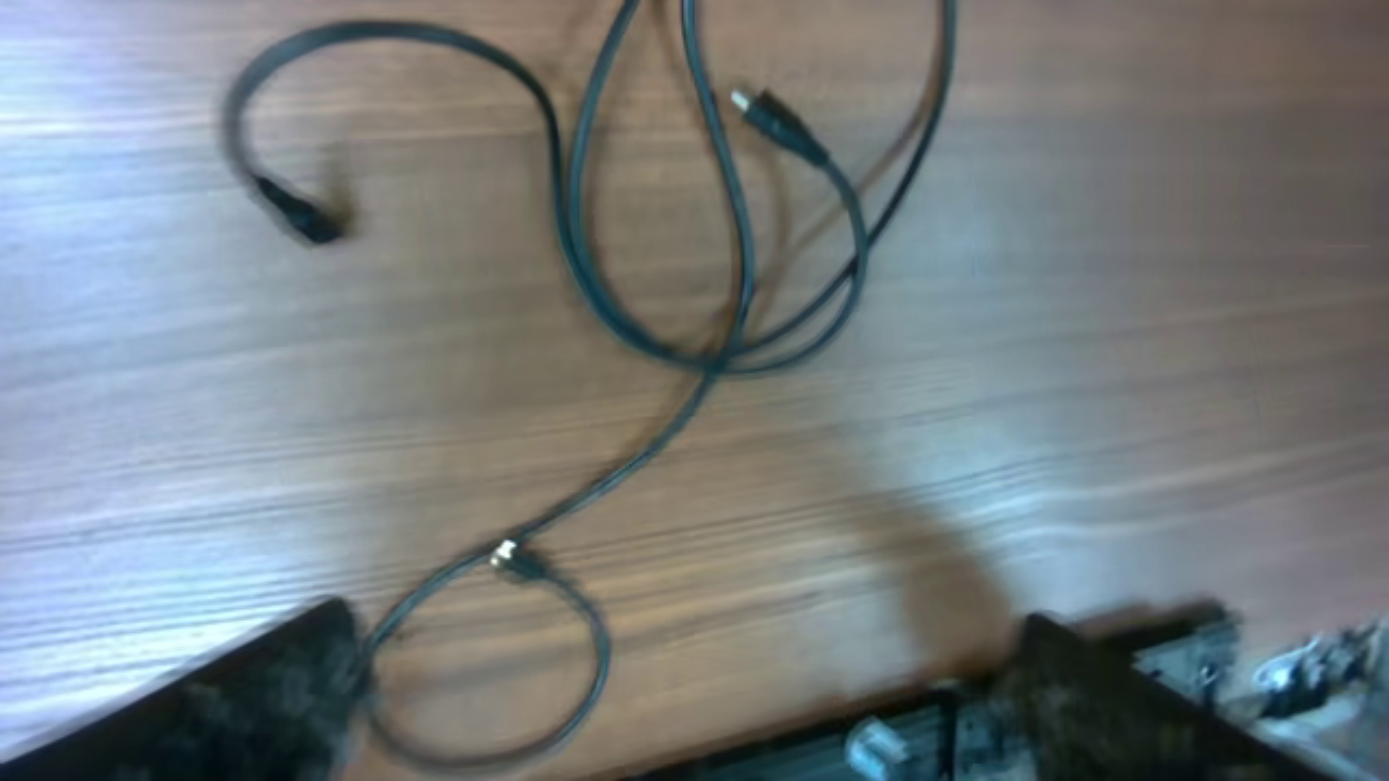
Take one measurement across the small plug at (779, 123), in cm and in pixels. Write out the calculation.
Actual size: about 5.4 cm
Edges: (737, 89), (826, 161)
Size in pixels = sqrt((826 - 737)^2 + (161 - 89)^2) = 114 px
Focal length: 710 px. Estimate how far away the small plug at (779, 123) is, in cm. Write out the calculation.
Distance = focal length * actual size / size in pixels = 710 * 5.4 / 114 = 33.6 cm
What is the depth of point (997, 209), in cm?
38.5
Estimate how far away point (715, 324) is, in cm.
35.8
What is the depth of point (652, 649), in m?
0.398
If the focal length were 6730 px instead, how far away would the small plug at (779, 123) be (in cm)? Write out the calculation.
Distance = focal length * actual size / size in pixels = 6730 * 5.4 / 114 = 318.8 cm
